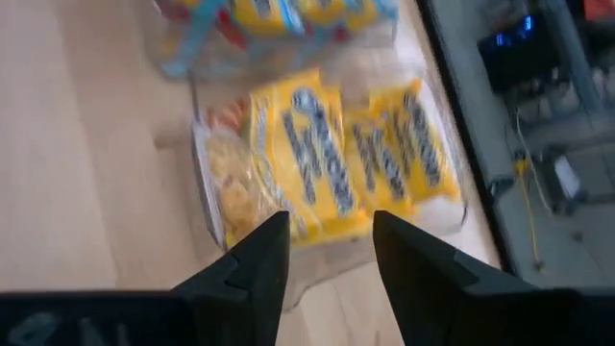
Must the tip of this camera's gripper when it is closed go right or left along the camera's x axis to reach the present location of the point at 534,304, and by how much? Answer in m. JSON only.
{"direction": "right", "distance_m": 0.022}

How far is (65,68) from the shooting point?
0.789ft

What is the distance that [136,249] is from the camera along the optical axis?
0.794 ft

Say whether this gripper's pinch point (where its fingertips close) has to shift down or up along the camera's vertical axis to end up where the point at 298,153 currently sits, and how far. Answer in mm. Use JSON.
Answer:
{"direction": "up", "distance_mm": 34}

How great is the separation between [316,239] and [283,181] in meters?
0.053

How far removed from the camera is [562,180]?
1928 mm

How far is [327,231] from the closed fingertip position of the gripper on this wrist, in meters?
0.133

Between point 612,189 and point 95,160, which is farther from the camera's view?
point 612,189

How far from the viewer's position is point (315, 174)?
0.780 ft

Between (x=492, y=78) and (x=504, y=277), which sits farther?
(x=492, y=78)

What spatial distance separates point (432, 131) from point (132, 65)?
0.283 metres

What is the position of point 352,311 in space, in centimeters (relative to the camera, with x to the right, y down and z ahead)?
(5.0, 15.1, 33.8)

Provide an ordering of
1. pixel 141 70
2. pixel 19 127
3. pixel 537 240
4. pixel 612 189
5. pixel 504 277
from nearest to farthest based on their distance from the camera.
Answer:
pixel 504 277 < pixel 19 127 < pixel 141 70 < pixel 537 240 < pixel 612 189

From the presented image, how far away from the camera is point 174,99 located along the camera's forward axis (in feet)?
0.923

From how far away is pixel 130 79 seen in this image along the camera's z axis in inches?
10.40

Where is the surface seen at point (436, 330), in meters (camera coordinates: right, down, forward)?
(0.030, 0.036, 0.070)

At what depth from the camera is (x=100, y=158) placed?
0.241 metres

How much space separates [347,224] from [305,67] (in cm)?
21.2

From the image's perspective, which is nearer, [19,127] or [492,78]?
[19,127]

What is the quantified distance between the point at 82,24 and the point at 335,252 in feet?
1.030

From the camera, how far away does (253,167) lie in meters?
0.226

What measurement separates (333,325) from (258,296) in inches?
11.64

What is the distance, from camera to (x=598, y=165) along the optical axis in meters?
2.021

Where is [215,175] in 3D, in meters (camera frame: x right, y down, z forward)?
(-0.064, 0.001, 0.220)

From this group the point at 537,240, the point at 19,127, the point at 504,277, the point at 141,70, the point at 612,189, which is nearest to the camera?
the point at 504,277

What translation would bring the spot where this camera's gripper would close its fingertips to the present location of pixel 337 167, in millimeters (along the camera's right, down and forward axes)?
(14, -23, 136)

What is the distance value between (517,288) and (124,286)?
257 mm
